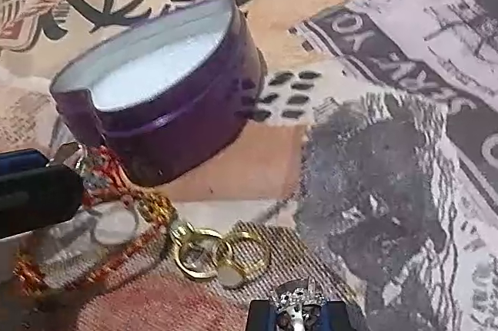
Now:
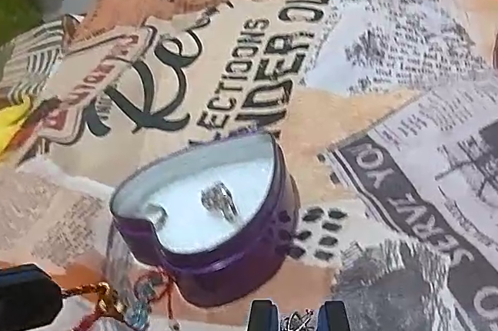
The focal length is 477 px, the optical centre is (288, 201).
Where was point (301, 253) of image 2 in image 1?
[266, 115]
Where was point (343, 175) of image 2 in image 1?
[317, 42]
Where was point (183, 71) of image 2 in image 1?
out of view
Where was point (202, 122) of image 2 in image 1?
[164, 13]
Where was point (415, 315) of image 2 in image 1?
[408, 169]
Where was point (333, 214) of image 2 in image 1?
[305, 75]
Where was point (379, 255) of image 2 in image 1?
[359, 107]
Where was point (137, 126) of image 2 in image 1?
[95, 25]
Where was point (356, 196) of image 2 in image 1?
[332, 59]
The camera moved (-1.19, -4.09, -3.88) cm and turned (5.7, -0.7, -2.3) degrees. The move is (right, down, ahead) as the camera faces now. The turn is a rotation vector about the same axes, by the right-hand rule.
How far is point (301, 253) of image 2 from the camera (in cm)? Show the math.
In image 1: (266, 115)
Lens distortion: small
Without the rotation = (266, 115) rotated by (-5.7, 0.7, 2.3) degrees = (275, 163)
Shift in y = 163 - 253 = -90 px
Pixels from centre = 163 - 201 = -38 px
Depth = (focal length * move down - pixels from centre * move ahead) / shift = (477 * (-4.09) - (-38) * (-3.88)) / (-90) = (-1950.93 - 147.44) / (-90) = -2098.37 / (-90) = 23.3 cm
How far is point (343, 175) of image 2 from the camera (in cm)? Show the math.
In image 1: (317, 42)
Lens distortion: too large to triangulate
Estimated depth ~ 27.4 cm
